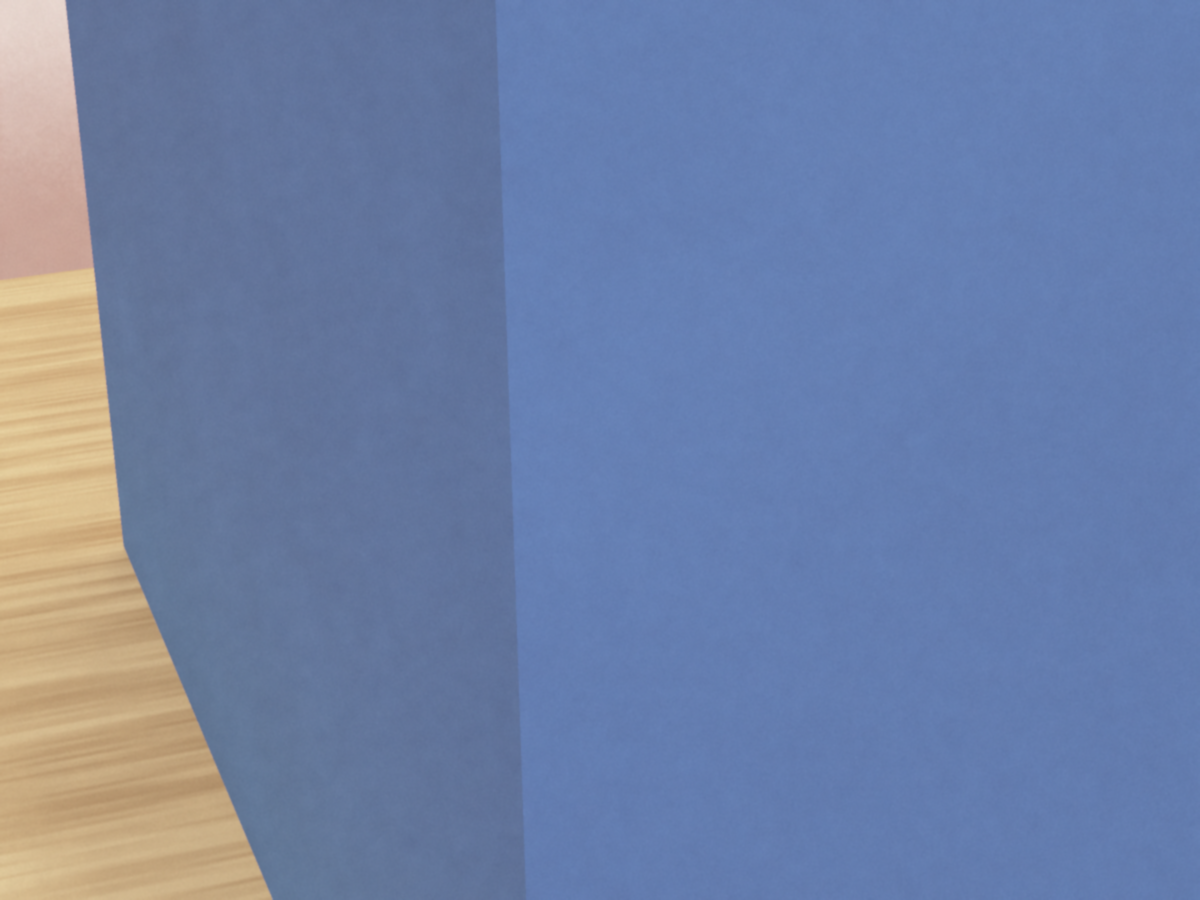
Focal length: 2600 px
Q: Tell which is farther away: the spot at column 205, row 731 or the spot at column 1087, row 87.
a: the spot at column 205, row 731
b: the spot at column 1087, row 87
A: a: the spot at column 205, row 731
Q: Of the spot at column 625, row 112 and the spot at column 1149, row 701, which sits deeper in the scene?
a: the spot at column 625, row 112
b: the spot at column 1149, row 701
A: b: the spot at column 1149, row 701
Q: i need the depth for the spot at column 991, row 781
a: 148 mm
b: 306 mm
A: b: 306 mm
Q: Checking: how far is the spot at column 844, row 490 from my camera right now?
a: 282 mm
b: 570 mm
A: a: 282 mm
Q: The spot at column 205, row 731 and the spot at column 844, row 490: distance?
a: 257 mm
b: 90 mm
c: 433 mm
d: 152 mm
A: a: 257 mm
